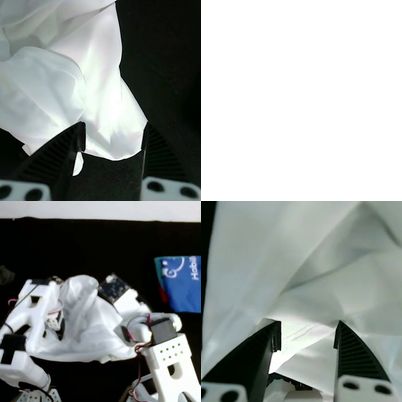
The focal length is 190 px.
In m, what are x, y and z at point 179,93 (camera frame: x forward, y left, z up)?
(0.264, -0.108, 0.009)

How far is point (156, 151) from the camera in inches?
3.41

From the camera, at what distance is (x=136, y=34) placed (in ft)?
0.815

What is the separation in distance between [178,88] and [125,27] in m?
0.109

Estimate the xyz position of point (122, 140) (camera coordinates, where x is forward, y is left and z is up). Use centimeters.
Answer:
(25.1, -2.8, -5.2)

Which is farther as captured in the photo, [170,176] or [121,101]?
[121,101]

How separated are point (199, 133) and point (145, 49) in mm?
140

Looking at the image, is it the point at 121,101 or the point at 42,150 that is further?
the point at 121,101

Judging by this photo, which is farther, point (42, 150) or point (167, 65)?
point (167, 65)

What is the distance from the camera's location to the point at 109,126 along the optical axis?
245 millimetres

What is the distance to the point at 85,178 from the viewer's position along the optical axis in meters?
0.249

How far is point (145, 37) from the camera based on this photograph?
25.1 cm

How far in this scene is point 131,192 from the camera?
26.2 cm

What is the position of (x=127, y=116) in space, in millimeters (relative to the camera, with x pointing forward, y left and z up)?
(250, -36, -20)

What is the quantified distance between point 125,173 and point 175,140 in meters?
0.082

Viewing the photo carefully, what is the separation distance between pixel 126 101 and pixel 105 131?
4.7cm

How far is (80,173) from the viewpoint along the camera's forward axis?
0.248m

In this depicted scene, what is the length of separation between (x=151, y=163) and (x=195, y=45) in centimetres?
23.5

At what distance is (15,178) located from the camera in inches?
2.71

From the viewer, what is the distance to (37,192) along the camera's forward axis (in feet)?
0.206

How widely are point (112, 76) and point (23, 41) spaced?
105mm
